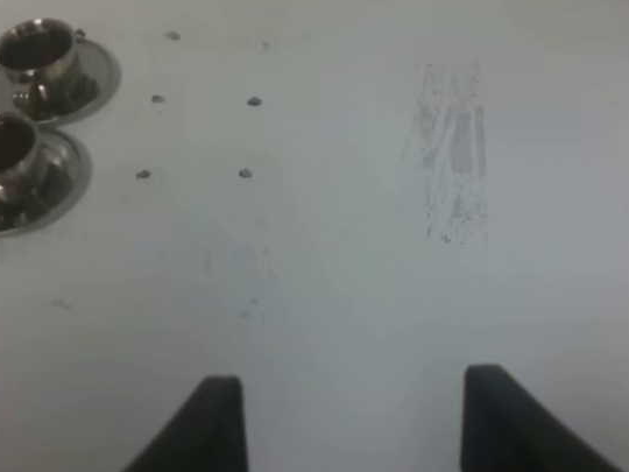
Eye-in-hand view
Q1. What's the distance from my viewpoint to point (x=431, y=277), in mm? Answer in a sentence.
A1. Its depth is about 412 mm.

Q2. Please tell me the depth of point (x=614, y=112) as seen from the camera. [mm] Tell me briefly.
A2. 483 mm, roughly.

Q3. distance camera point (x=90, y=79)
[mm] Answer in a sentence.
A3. That's 519 mm.

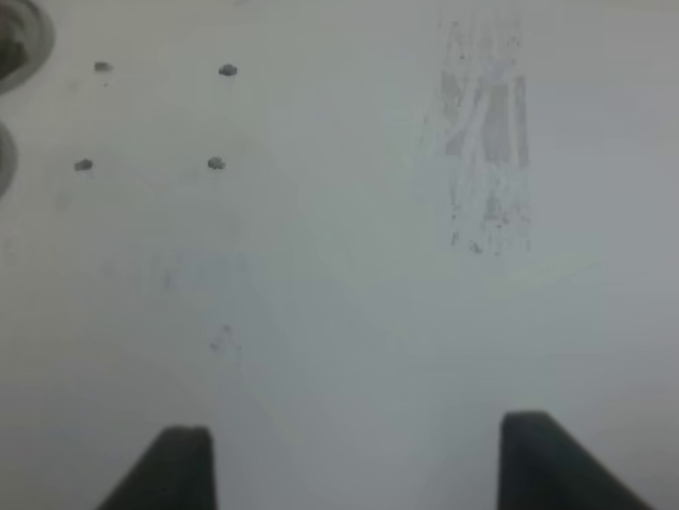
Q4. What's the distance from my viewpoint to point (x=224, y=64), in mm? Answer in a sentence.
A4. Its depth is about 507 mm.

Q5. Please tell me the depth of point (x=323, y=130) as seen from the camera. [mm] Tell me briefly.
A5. 476 mm, roughly.

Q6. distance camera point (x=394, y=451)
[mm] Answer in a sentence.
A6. That's 371 mm.

